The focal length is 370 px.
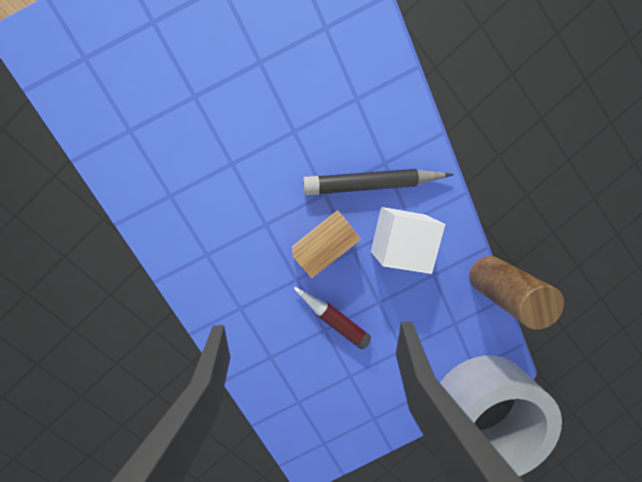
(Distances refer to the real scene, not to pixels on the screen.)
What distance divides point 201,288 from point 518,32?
0.340 meters

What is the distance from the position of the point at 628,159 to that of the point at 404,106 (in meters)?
0.217

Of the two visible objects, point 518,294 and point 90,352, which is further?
point 90,352

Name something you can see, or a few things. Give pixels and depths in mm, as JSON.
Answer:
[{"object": "marker", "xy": [337, 320], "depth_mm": 329}, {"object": "block", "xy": [324, 244], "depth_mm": 293}, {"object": "cylinder", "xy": [517, 292], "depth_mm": 281}]

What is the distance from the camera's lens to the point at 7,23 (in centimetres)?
26.3

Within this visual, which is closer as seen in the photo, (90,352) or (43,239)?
(43,239)

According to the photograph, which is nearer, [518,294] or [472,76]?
[518,294]

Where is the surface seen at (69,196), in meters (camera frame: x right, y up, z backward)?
(-0.201, 0.036, -0.296)

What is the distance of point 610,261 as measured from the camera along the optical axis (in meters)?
0.362

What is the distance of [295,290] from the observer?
1.100 feet

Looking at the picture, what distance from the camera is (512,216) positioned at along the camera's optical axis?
13.38 inches

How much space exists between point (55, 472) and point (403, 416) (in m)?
0.344

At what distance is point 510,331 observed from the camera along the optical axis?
0.369 metres

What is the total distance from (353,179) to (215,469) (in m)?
0.320

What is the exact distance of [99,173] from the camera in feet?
0.964

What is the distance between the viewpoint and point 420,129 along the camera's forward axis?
31.1 cm

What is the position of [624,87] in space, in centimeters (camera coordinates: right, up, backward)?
(26.3, 13.3, -32.1)

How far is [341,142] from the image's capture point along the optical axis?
1.008 feet
